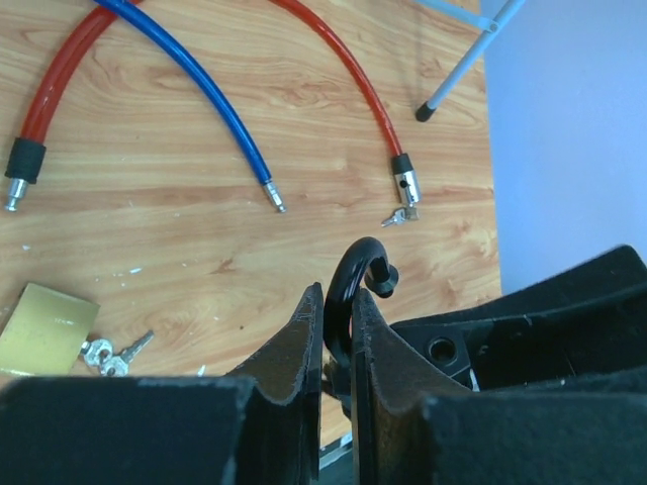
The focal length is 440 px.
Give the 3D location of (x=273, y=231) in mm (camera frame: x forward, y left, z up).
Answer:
(418, 47, 10)

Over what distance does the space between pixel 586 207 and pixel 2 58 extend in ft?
2.388

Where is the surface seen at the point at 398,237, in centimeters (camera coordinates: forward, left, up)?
(54.3, -9.4, 0.6)

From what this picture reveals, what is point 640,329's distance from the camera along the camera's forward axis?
18.2 centimetres

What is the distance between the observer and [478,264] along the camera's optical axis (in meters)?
0.674

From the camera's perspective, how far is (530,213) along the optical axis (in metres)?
0.730

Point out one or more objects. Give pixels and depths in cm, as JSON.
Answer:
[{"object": "shackle", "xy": [353, 265], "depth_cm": 13.1}, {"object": "brass padlock", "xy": [39, 329], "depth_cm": 27.8}]

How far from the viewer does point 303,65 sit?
448 millimetres

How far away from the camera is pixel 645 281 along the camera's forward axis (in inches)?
7.13

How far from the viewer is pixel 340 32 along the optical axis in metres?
0.484

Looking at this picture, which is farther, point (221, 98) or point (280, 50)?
point (280, 50)

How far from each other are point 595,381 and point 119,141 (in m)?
0.332

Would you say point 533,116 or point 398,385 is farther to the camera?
point 533,116

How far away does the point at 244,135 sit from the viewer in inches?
15.09

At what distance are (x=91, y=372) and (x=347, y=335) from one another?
0.844ft

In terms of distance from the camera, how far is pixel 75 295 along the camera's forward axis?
306mm

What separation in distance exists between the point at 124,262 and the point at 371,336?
10.96 inches

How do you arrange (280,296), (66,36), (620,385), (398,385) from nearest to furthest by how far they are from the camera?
1. (398,385)
2. (620,385)
3. (66,36)
4. (280,296)
